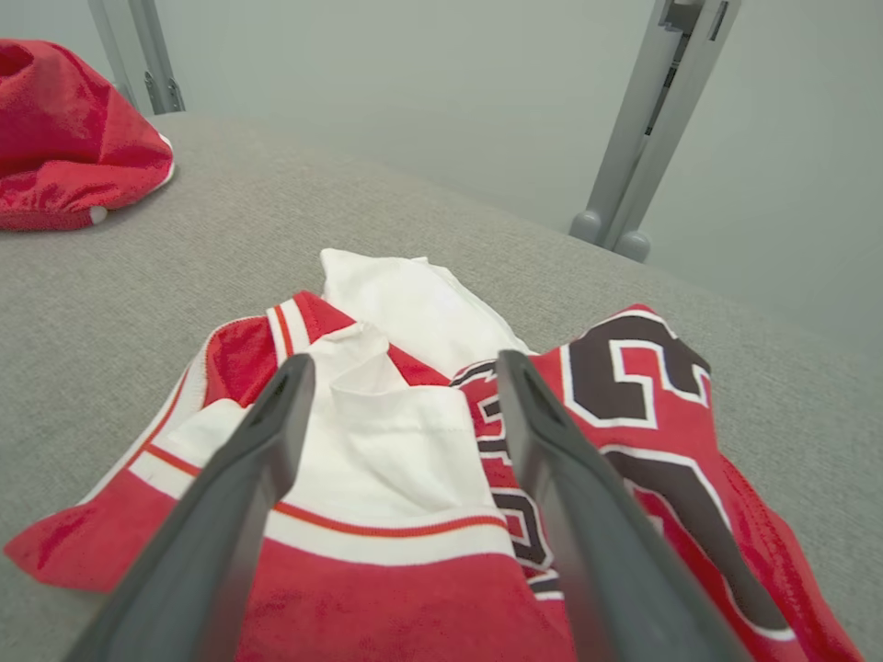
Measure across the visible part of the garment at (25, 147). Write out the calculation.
Physical size ~ 13.1 cm
Edges: (25, 40), (25, 230)
Size in the image = 230 - 40 = 190 px
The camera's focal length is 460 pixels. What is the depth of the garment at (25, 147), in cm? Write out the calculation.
Depth = focal length * physical size / size in the image = 460 * 13.1 / 190 = 31.7 cm
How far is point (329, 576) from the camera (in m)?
0.14
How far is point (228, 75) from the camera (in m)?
0.95
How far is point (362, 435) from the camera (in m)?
0.18
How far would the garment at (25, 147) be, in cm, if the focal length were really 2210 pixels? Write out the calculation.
Depth = focal length * physical size / size in the image = 2210 * 13.1 / 190 = 152.4 cm
